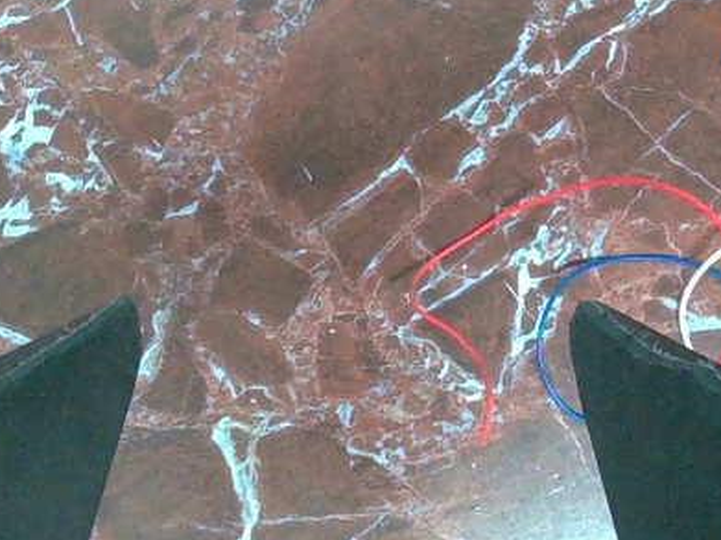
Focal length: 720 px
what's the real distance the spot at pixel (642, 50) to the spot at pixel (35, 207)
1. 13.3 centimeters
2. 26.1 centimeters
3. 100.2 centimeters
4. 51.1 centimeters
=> 2. 26.1 centimeters
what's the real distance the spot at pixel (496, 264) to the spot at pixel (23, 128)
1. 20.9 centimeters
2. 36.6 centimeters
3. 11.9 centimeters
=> 1. 20.9 centimeters
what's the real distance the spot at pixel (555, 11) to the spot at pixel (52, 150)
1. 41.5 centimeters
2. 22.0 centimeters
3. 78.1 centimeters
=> 2. 22.0 centimeters
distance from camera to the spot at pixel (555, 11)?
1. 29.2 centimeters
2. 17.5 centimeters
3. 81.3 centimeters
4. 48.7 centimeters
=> 1. 29.2 centimeters
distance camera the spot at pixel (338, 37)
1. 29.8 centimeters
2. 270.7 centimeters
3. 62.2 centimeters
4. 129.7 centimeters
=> 1. 29.8 centimeters
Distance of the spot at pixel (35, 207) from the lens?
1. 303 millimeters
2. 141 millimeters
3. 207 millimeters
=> 1. 303 millimeters
